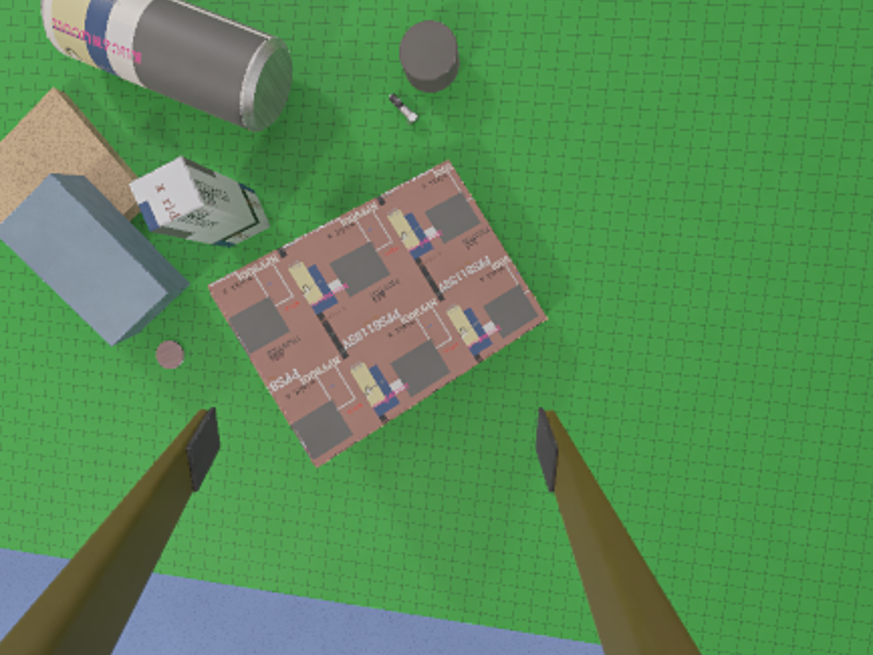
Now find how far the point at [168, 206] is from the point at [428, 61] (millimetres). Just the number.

163

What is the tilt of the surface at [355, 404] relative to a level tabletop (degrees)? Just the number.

24

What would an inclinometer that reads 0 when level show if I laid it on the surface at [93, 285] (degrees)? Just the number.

12

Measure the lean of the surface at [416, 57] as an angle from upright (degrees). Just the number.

90

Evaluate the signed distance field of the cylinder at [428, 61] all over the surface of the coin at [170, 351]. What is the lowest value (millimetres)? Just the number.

215

